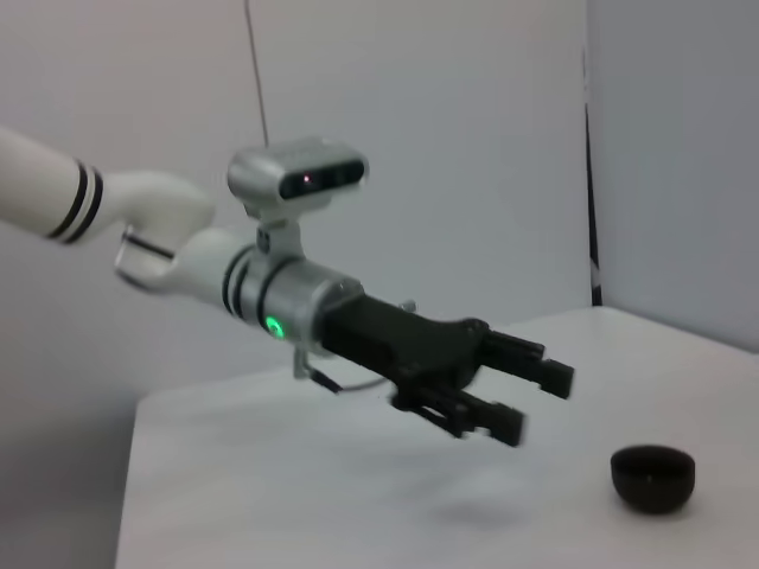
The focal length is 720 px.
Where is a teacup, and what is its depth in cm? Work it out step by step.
Pixel: (652, 478)
Edges: (653, 445), (653, 515)
Size in pixels = 515 - 445 = 70 px
True size ≈ 4.5 cm
Distance from the camera = focal length · true size / size in pixels = 720 · 4.5 / 70 = 46.3 cm
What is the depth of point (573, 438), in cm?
58.4
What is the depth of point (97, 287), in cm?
75.9
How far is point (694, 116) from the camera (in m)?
0.749
